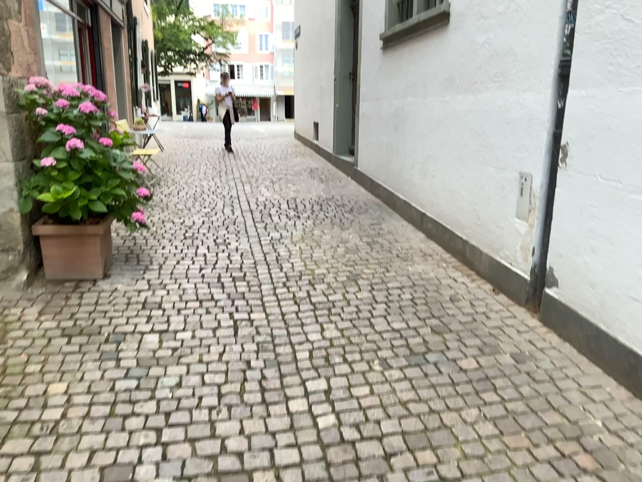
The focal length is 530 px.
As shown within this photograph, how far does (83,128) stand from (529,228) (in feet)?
9.96

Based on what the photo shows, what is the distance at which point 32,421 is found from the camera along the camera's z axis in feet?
7.24

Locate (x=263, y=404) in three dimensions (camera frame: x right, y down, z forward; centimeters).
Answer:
(-24, 73, 239)

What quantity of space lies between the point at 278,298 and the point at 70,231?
1491 mm

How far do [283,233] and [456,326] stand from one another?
2.24 meters

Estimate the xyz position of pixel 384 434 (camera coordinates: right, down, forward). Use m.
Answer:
(0.28, 0.79, 2.18)

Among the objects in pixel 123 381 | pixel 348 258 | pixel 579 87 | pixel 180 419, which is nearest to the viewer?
pixel 180 419

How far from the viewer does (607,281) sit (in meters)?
2.54

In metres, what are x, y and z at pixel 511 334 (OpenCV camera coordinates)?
(1.09, 0.52, 2.96)

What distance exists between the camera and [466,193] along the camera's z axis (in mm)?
4059

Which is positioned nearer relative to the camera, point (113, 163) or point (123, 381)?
point (123, 381)

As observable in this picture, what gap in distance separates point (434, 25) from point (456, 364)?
10.2 feet

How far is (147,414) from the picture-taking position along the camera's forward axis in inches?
89.6

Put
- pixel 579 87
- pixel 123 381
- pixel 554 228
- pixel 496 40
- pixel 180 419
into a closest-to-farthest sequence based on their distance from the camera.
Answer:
1. pixel 180 419
2. pixel 123 381
3. pixel 579 87
4. pixel 554 228
5. pixel 496 40

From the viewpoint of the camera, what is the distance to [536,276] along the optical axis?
10.2 feet

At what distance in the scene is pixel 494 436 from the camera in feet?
7.02

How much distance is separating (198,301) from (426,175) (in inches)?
96.6

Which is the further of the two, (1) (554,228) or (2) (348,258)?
(2) (348,258)

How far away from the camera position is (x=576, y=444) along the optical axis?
2082 millimetres

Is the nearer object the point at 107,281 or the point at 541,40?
the point at 541,40

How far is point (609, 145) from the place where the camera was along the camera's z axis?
8.20 ft

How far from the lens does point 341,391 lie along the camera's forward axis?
8.14 ft

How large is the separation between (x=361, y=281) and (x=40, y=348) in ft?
6.74
